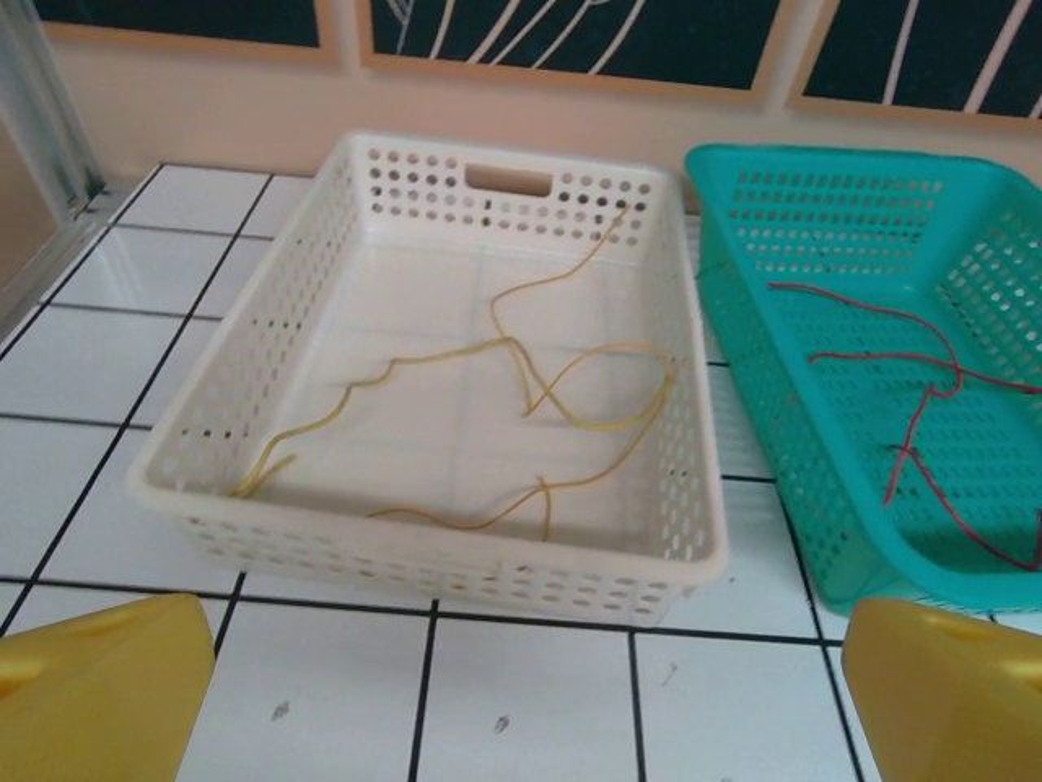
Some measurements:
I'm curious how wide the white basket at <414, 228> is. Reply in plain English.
250 mm
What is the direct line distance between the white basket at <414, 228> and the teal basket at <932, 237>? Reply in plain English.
Roughly 418 mm in a straight line.
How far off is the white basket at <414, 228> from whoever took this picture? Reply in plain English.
Around 528 mm.
